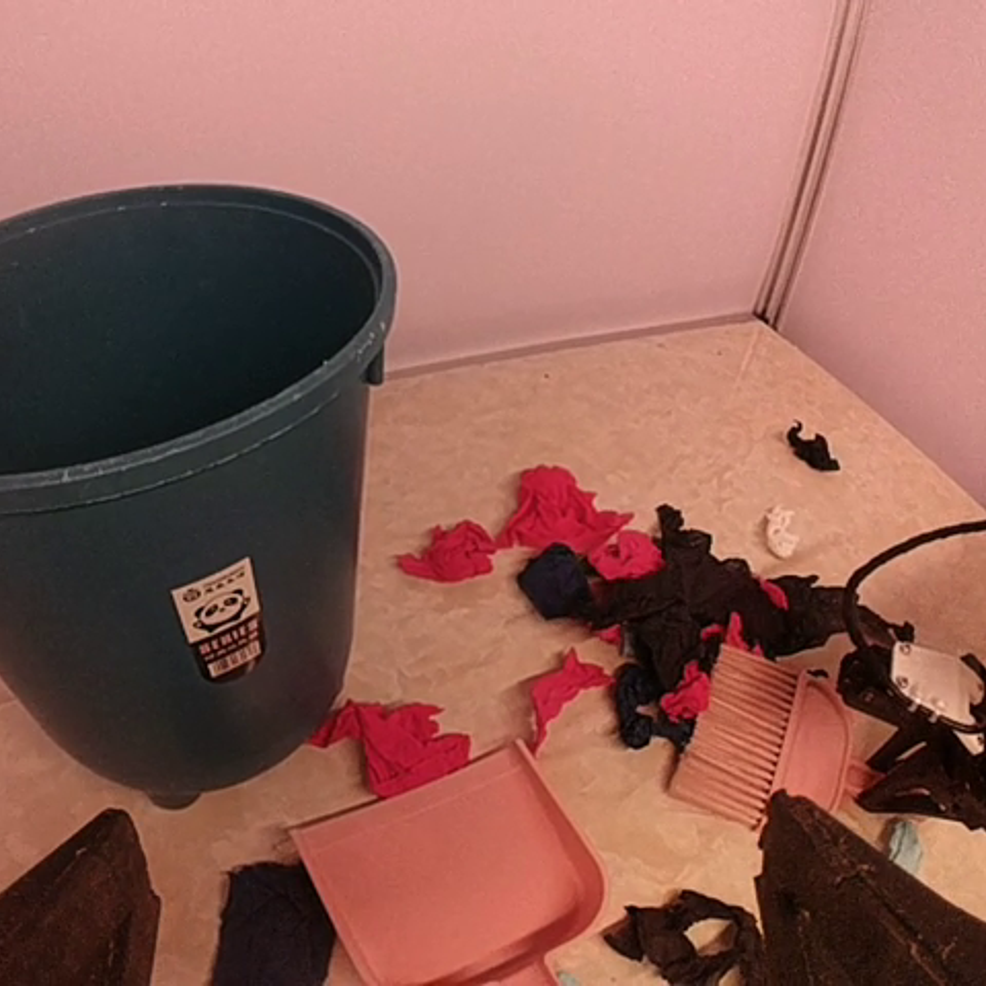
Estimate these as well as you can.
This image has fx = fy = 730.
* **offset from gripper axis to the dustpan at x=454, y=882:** 0.4 cm to the right, 26.0 cm down
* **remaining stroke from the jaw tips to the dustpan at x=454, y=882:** 16.5 cm
